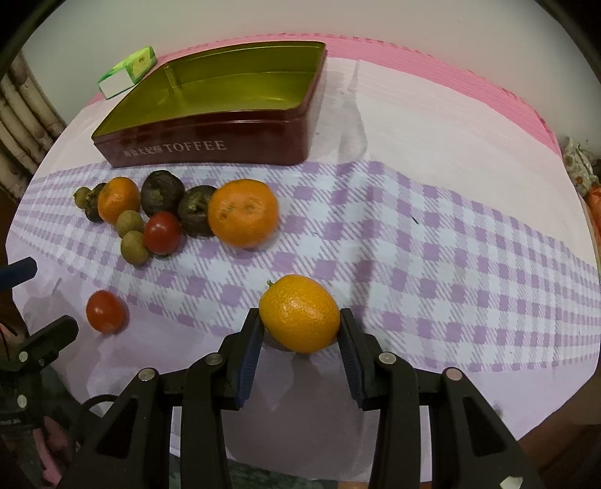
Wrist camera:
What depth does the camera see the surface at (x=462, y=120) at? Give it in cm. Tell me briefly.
Looks like 21.1 cm.

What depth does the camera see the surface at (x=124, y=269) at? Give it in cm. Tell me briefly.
Looks like 14.3 cm.

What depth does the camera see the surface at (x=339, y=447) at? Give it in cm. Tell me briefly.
Looks like 10.1 cm.

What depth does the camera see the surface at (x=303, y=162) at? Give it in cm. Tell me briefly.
Looks like 17.7 cm.

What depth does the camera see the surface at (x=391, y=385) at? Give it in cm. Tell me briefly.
Looks like 6.2 cm.

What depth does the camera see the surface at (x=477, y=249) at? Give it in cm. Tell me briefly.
Looks like 14.7 cm.

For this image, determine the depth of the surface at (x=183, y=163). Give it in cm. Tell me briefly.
18.1 cm or so.

